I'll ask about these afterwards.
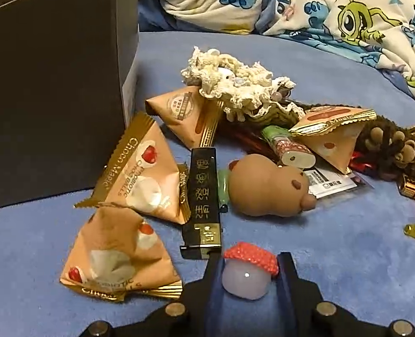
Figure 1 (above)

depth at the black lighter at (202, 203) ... 0.139 metres
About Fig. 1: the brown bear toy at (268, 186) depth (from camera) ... 0.125 metres
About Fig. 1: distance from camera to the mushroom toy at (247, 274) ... 0.101 metres
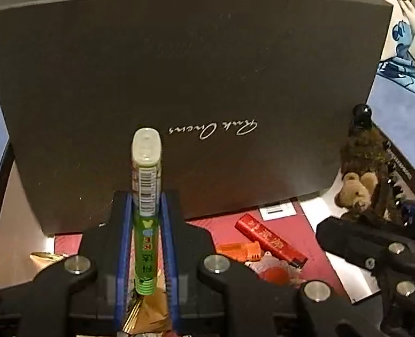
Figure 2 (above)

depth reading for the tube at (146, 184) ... 0.100 metres
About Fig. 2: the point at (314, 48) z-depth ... 0.223 metres
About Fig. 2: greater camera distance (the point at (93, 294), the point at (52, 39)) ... The point at (52, 39)
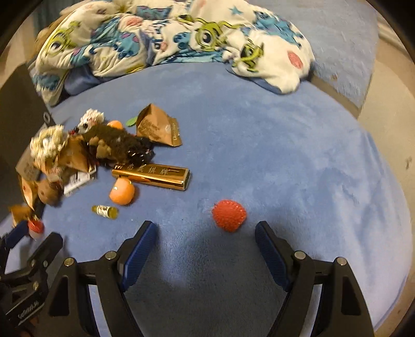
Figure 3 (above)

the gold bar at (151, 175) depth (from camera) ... 0.136 metres
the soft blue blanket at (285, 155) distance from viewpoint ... 0.148 metres
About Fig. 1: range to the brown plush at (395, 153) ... 0.147 metres
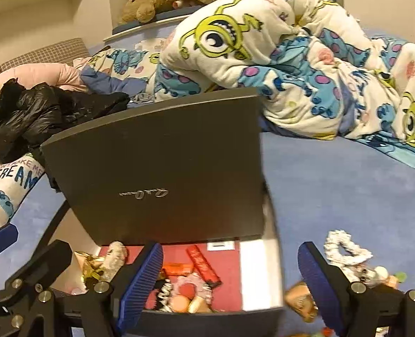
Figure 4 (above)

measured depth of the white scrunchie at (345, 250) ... 0.266 metres
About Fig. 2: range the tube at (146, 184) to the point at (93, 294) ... 0.039 metres
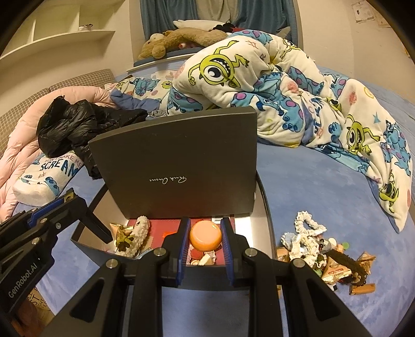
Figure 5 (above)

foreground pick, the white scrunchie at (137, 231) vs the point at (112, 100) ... The white scrunchie at (137, 231)
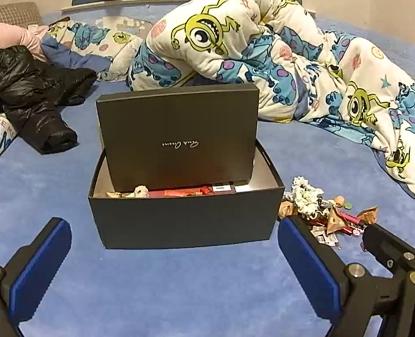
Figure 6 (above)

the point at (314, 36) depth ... 0.855 metres
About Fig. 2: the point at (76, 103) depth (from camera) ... 0.197 metres
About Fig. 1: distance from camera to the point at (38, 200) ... 0.148 metres
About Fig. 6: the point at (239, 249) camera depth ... 0.427 metres
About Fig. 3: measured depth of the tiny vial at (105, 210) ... 0.117 metres
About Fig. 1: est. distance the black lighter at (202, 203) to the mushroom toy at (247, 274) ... 0.050 metres
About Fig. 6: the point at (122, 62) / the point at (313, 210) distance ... 1.219 metres
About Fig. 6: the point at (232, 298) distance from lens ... 0.346 metres
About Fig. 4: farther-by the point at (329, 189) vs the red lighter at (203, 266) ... 0.106 metres
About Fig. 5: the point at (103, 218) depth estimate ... 0.280 metres
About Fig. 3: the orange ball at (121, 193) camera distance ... 0.120 metres
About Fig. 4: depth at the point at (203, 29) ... 0.496 metres
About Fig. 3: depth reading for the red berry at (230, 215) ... 0.108 metres
